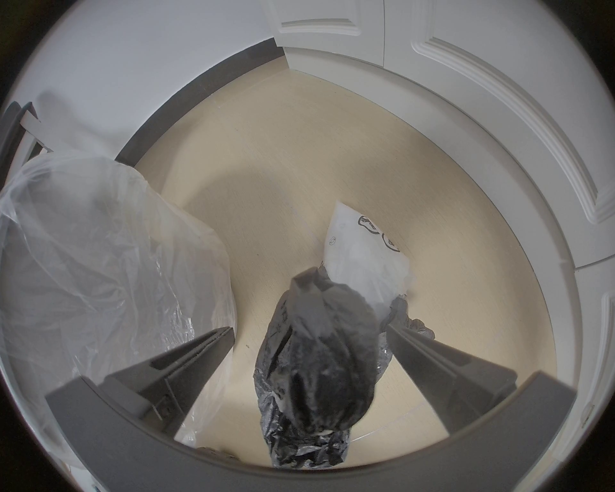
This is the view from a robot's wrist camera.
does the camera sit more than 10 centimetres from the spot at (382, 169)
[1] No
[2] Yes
[2]

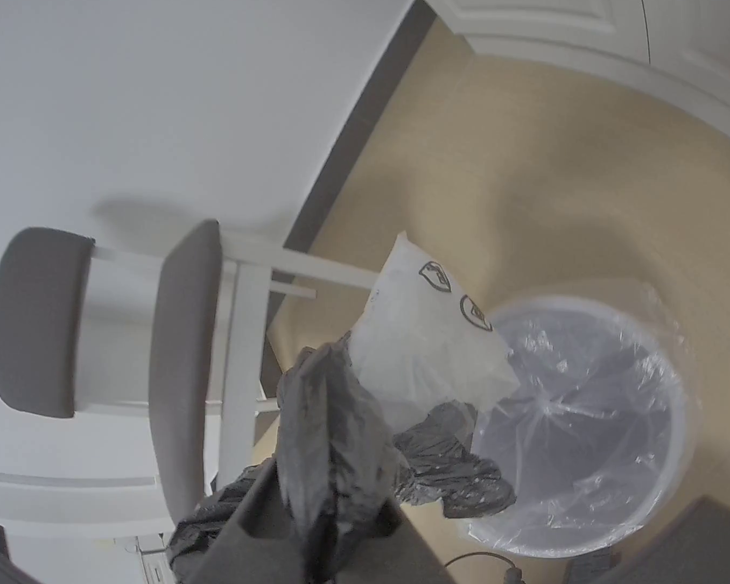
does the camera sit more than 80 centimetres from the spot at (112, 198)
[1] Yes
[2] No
[2]

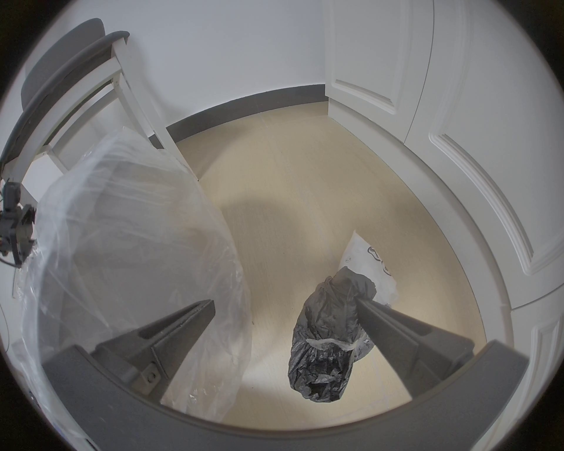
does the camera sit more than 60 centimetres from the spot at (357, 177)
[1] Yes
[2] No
[2]

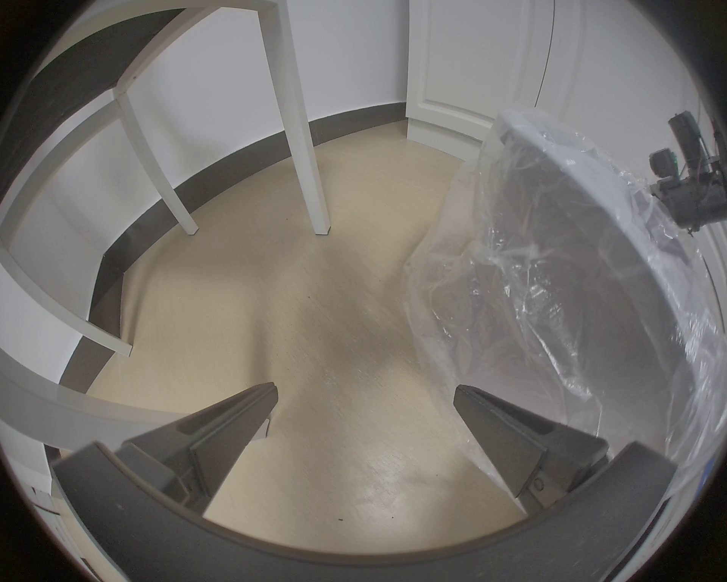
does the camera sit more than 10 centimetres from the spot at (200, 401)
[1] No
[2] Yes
[2]

